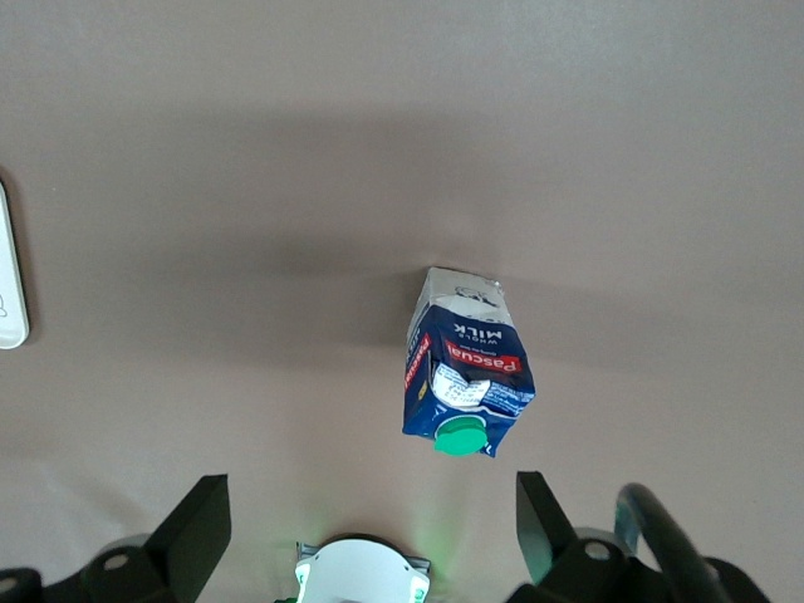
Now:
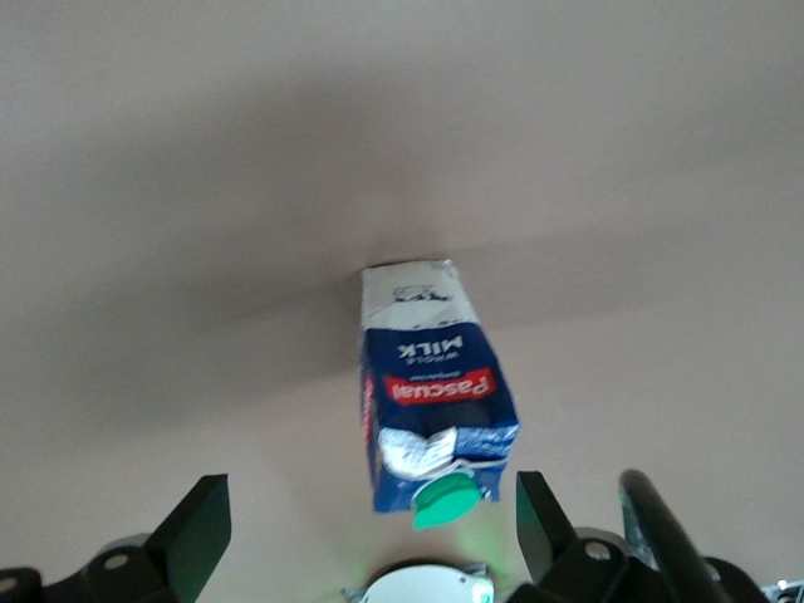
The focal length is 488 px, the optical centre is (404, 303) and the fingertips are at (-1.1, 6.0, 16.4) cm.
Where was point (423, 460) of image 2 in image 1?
[462, 395]
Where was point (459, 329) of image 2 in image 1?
[500, 327]
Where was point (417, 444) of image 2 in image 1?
[461, 382]
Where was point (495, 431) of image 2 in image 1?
[517, 393]
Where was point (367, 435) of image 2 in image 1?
[410, 380]
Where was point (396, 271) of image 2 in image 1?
[457, 276]
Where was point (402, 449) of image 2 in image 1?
[450, 382]
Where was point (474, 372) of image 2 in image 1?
[507, 357]
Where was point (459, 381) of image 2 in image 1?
[494, 358]
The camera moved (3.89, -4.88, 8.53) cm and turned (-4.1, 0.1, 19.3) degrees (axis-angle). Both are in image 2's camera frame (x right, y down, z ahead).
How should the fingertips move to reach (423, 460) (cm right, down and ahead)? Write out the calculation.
Match in image 1: (462, 395)
Lens distortion: small
With the camera's turn undone = (462, 395) rotated by (4.1, -0.1, -19.3) degrees = (482, 336)
Shift in y = 336 - 460 = -124 px
Pixels from centre = 336 - 303 = 33 px
Depth = (focal length * move down - pixels from centre * move ahead) / shift = (488 * (-4.88) - 33 * 8.53) / (-124) = (-2381.44 - 281.49) / (-124) = -2662.93 / (-124) = 21.5 cm
Right of the camera = (x - centre x) * depth / focal length = (423 - 404) * 21.5 / 488 = 0.8 cm
Down from the camera = (y - centre y) * depth / focal length = (460 - 303) * 21.5 / 488 = 6.9 cm
Offset = (right, down, depth) - fingertips = (0.8, 6.9, 21.5) - (-1.1, 6.0, 16.4) = (1.9, 0.9, 5.1) cm
Between the fingers? no
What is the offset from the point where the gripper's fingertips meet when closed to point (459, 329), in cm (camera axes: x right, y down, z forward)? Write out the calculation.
Match in image 1: (500, 327)
Lens distortion: small
With the camera's turn undone = (500, 327) rotated by (4.1, -0.1, -19.3) degrees = (496, 260)
Shift in y = 260 - 329 = -69 px
Pixels from centre = 260 - 303 = -43 px
Depth = (focal length * move down - pixels from centre * move ahead) / shift = (488 * (-4.88) - (-43) * 8.53) / (-69) = (-2381.44 - (-366.79)) / (-69) = -2014.65 / (-69) = 29.2 cm
Right of the camera = (x - centre x) * depth / focal length = (459 - 404) * 29.2 / 488 = 3.3 cm
Down from the camera = (y - centre y) * depth / focal length = (329 - 303) * 29.2 / 488 = 1.6 cm
Offset = (right, down, depth) - fingertips = (3.3, 1.6, 29.2) - (-1.1, 6.0, 16.4) = (4.4, -4.4, 12.8) cm
Between the fingers? no
